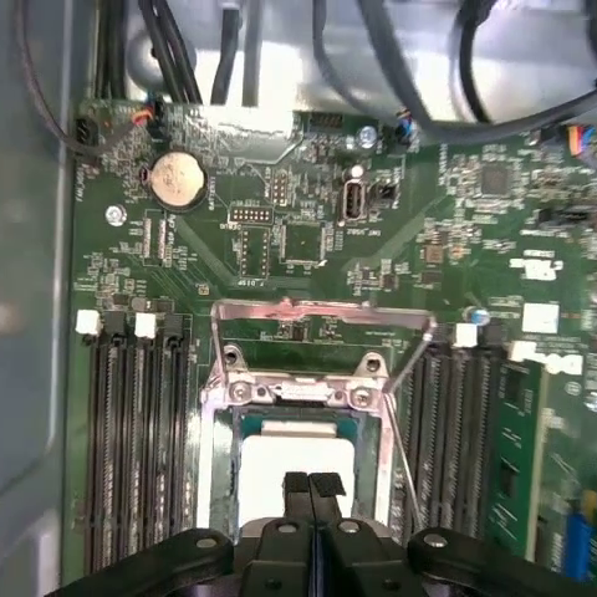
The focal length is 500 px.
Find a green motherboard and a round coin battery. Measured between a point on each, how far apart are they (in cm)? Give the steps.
Green motherboard: pixel (295, 238), depth: about 19.4 cm
Round coin battery: pixel (177, 178), depth: about 18.5 cm
Gap in the image plane: about 5.0 cm
Depth gap = 19.4 - 18.5 = 0.9 cm
Distance = sqrt(gap in the image plane^2 + depth gap^2) = sqrt(5.0^2 + 0.9^2) = 5.1 cm
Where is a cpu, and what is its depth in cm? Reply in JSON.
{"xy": [264, 467], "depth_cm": 18.9}
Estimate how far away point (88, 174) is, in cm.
19.0
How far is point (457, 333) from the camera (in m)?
0.180
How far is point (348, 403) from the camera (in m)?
0.192
